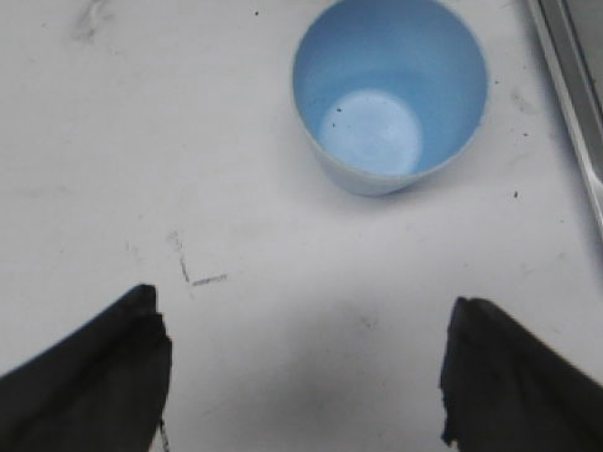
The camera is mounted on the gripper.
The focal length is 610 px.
Find the distance between the point at <233, 411> and the cup located at <391, 91>. Tell me briefly.
Answer:
Somewhere around 0.174 metres.
Estimate the distance from the camera to the point at <112, 282>. Answer in a sentence.
Answer:
Its depth is about 0.298 metres.
what is distance of the point at <537, 256> to the camera
Tell me briefly.
Answer:
0.296 metres.
